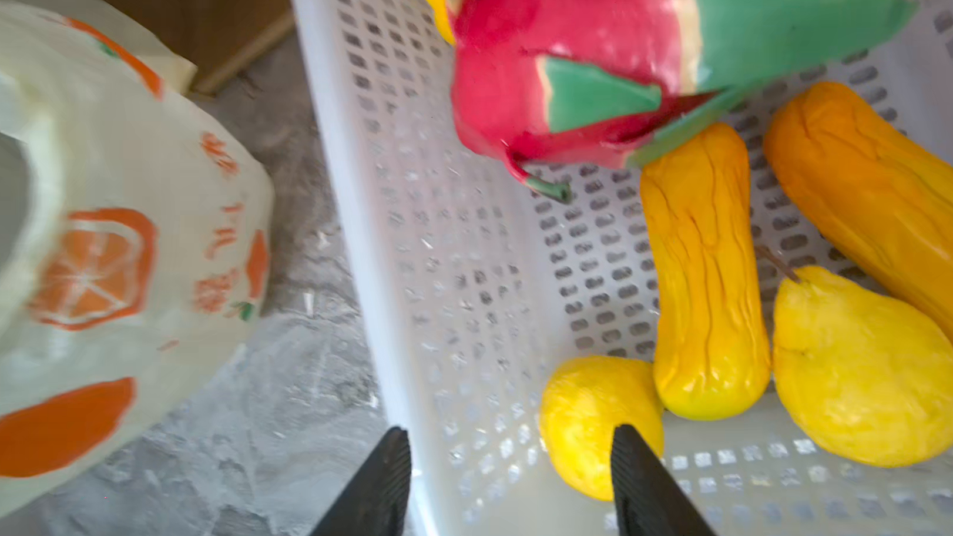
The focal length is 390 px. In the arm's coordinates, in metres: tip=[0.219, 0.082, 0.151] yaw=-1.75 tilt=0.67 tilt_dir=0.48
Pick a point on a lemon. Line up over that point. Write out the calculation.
Lemon: pixel (588, 421)
Spot straight below the gripper: (611, 332)
Offset right in the image ≈ 0.000 m
Offset up in the image ≈ -0.024 m
Image right, in the arm's axes = (cos(yaw), sin(yaw)) = (cos(-1.75), sin(-1.75)) = (-0.178, -0.984)
Image up, in the arm's axes = (-sin(yaw), cos(yaw)) = (0.984, -0.178)
Move = offset right * image right + offset up * image up = 0.000 * (-0.178, -0.984) + (-0.024) * (0.984, -0.178) = (-0.024, 0.004) m
New position = tip + move = (0.219, 0.082) + (-0.024, 0.004) = (0.195, 0.086) m
Distance to move = sqrt((-0.024)^2 + 0.004^2) = 0.024 m
Lined up to begin with (within 0.02 m)? 0.024 >= 0.02, so no
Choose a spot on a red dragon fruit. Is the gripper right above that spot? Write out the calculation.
Red dragon fruit: pixel (582, 48)
Spot straight below the gripper: (611, 332)
Offset right in the image ≈ 0.009 m (as if seen from straight overhead; perspective puts the point's pixel left of the landing spot)
Offset up in the image ≈ 0.106 m
Image right, in the arm's axes = (cos(yaw), sin(yaw)) = (cos(-1.75), sin(-1.75)) = (-0.178, -0.984)
Image up, in the arm's axes = (-sin(yaw), cos(yaw)) = (0.984, -0.178)
Move = offset right * image right + offset up * image up = 0.009 * (-0.178, -0.984) + 0.106 * (0.984, -0.178) = (0.103, -0.028) m
New position = tip + move = (0.219, 0.082) + (0.103, -0.028) = (0.322, 0.054) m
Distance to move = sqrt(0.103^2 + (-0.028)^2) = 0.107 m
Lined up (within 0.02 m)? 0.107 >= 0.02, so no
